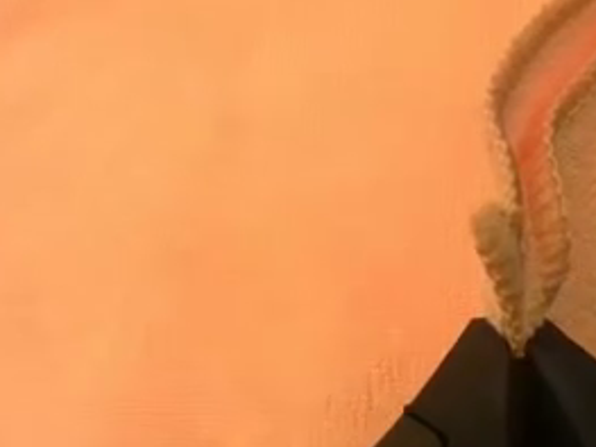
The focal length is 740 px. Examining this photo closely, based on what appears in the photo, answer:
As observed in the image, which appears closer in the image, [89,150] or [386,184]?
[386,184]

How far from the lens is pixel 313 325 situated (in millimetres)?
166

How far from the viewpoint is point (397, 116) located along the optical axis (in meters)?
0.179

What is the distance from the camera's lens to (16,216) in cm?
23.4

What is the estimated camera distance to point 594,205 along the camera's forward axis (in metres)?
0.135

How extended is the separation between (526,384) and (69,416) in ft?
0.444

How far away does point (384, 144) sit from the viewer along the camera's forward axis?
0.177m

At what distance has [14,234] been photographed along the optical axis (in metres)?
0.230

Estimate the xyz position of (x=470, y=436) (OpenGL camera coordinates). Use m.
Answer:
(0.016, -0.020, -0.067)

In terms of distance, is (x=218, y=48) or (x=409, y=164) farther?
(x=218, y=48)

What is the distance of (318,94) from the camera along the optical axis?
0.645 feet

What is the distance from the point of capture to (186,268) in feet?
0.624

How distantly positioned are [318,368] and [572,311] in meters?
0.057

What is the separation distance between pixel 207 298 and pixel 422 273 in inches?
2.17

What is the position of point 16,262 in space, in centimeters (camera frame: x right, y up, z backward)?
(-7.7, -1.1, -22.4)

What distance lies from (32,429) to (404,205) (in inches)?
4.17

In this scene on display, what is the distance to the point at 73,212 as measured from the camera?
223 millimetres

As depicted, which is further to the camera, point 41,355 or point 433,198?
point 41,355

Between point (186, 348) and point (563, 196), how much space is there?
95 mm

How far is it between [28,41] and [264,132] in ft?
0.392

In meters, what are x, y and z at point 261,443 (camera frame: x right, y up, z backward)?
(-0.007, -0.047, -0.161)
